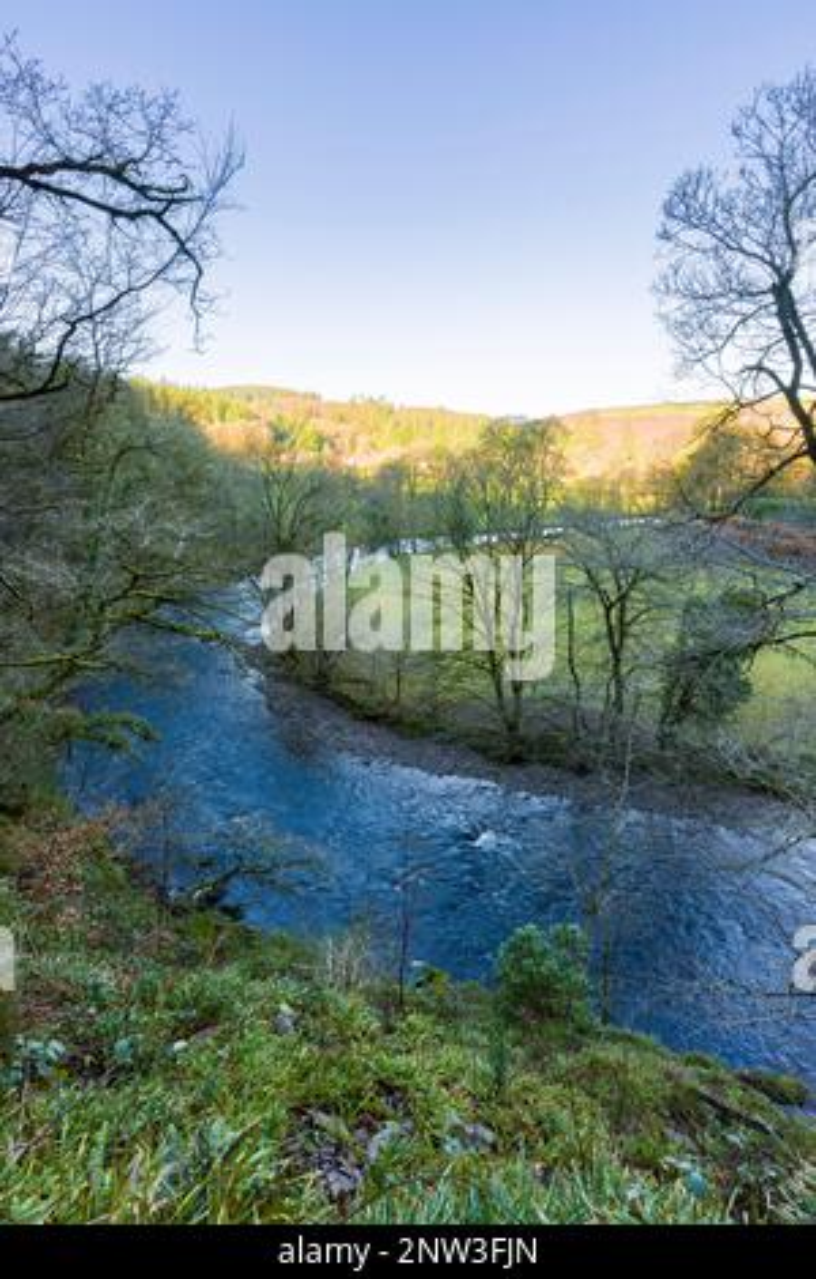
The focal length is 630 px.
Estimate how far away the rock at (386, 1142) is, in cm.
306.0
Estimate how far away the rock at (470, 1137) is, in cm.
344.6
